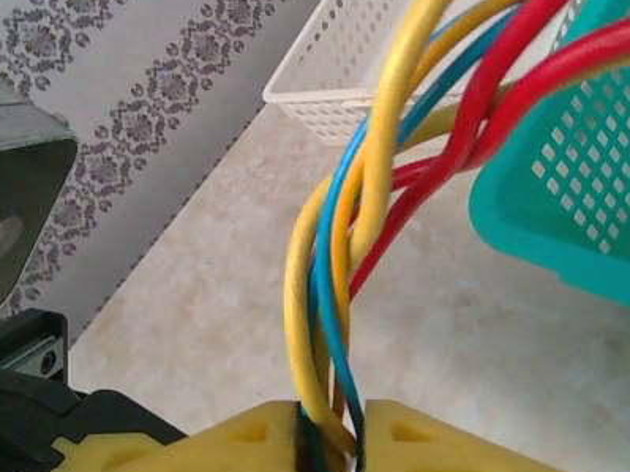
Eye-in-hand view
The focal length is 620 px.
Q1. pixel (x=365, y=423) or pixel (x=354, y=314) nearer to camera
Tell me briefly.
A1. Looking at pixel (x=365, y=423) and pixel (x=354, y=314), what sits nearer the lens is pixel (x=365, y=423).

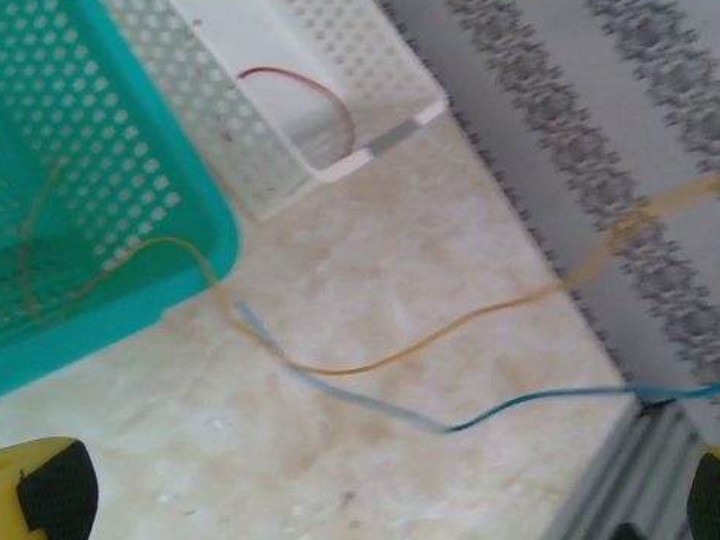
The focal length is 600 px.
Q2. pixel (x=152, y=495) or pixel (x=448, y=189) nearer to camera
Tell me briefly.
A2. Looking at pixel (x=152, y=495) and pixel (x=448, y=189), what sits nearer the lens is pixel (x=152, y=495).

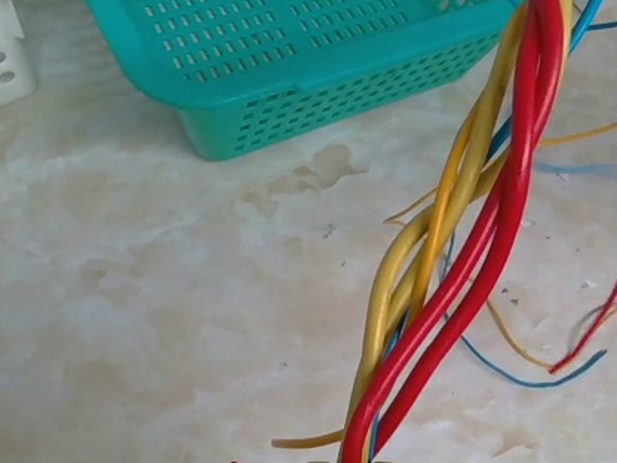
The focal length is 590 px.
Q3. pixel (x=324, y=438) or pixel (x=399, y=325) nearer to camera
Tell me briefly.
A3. Looking at pixel (x=324, y=438) and pixel (x=399, y=325), what sits nearer the lens is pixel (x=399, y=325).

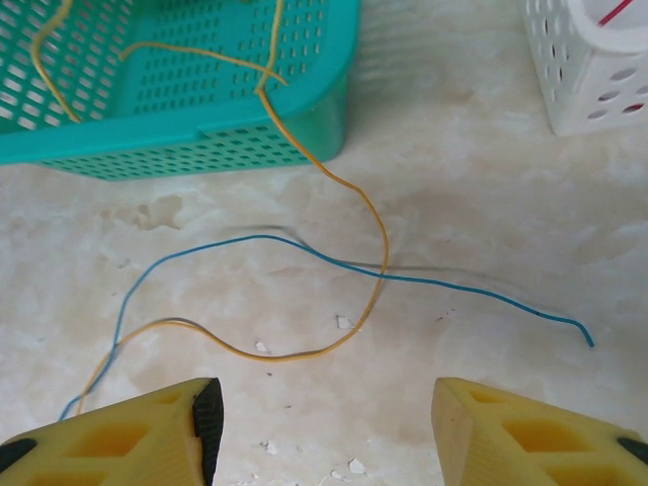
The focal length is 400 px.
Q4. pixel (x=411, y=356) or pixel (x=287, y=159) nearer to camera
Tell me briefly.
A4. Looking at pixel (x=411, y=356) and pixel (x=287, y=159), what sits nearer the lens is pixel (x=411, y=356).

